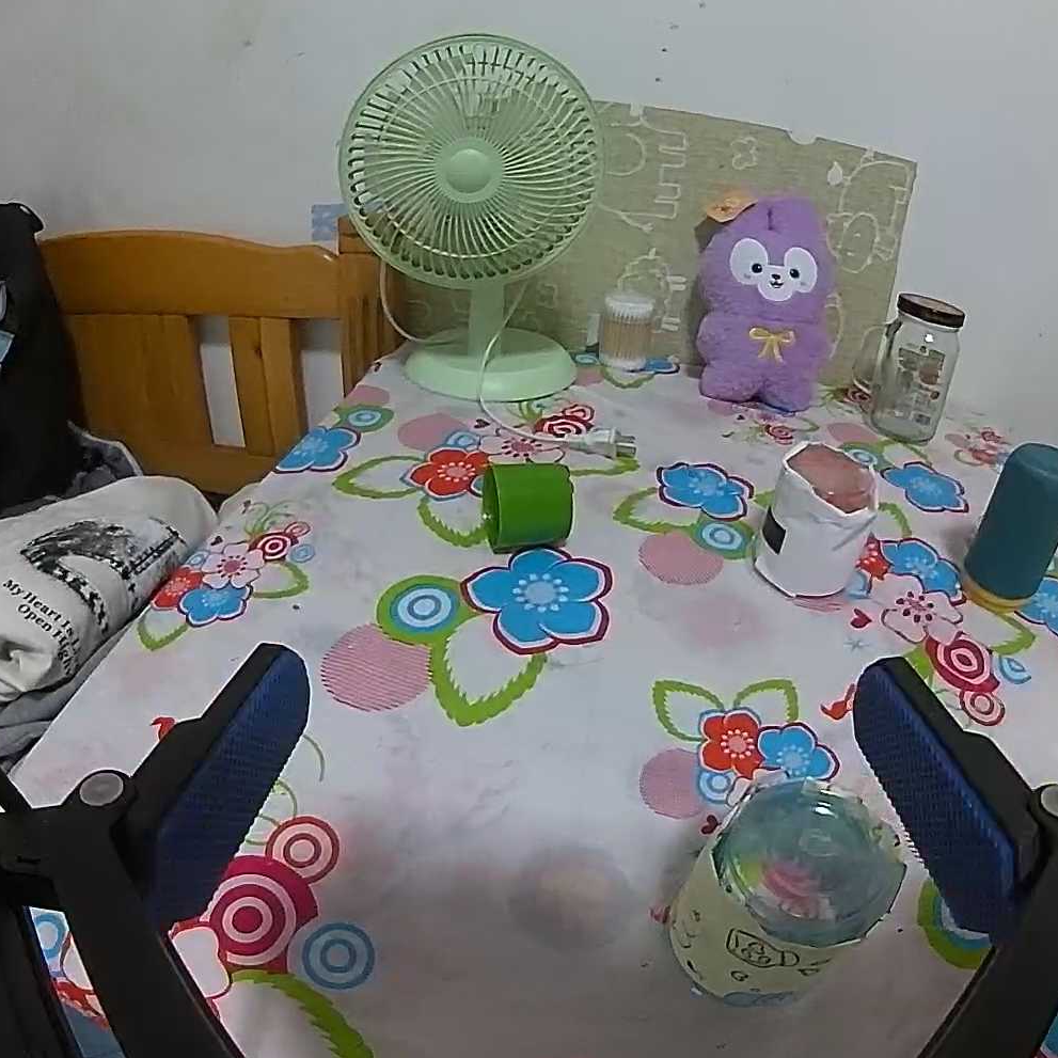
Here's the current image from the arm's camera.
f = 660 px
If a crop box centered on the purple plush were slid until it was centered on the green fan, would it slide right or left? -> left
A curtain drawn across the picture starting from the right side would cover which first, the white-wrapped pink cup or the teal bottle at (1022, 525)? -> the teal bottle
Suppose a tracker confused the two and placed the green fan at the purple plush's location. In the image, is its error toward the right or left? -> right
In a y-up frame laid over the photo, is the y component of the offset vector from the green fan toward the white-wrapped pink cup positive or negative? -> negative
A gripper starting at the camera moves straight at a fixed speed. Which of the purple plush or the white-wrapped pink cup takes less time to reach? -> the white-wrapped pink cup
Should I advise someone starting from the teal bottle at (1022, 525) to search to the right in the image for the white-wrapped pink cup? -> no
